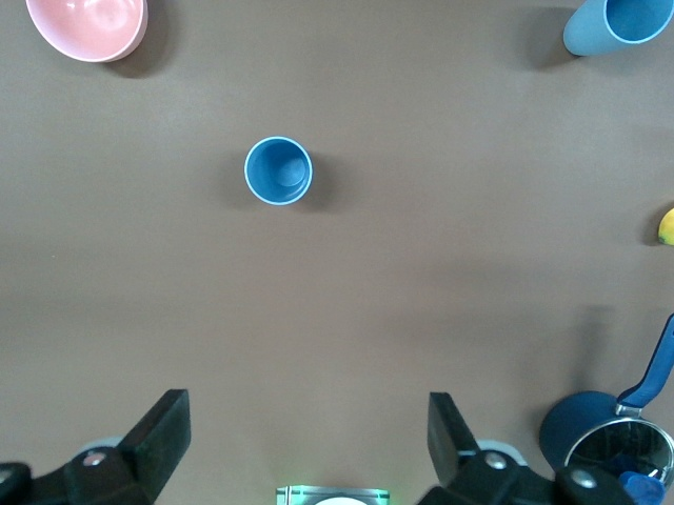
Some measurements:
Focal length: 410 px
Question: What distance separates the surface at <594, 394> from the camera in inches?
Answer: 25.8

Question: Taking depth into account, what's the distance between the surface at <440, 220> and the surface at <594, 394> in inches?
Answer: 15.3

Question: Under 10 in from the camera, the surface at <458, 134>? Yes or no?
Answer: no

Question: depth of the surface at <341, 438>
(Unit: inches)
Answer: 26.7

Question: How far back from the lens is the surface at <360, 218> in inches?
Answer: 23.3

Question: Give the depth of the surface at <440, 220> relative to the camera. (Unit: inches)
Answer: 23.4

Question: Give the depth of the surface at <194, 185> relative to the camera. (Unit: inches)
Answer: 22.8

